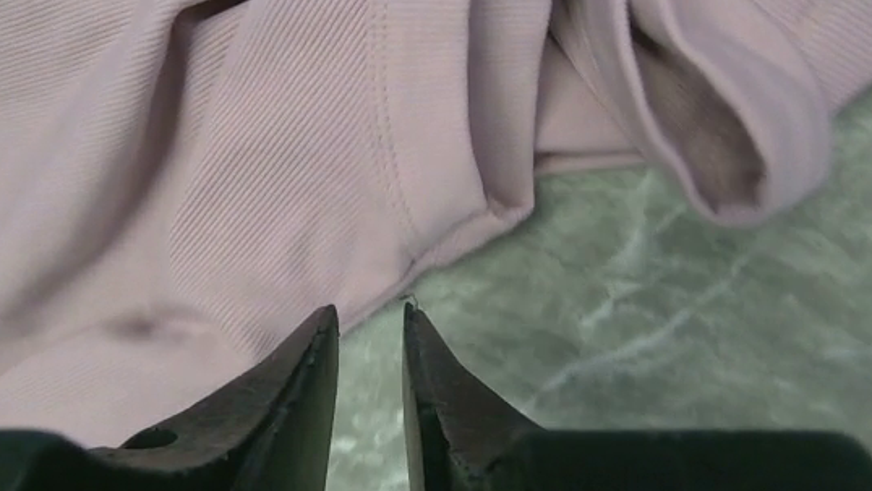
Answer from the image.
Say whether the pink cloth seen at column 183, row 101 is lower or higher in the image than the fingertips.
Higher.
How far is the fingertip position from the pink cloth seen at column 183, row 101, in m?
0.102 m.
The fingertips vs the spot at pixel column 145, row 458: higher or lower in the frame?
Higher.
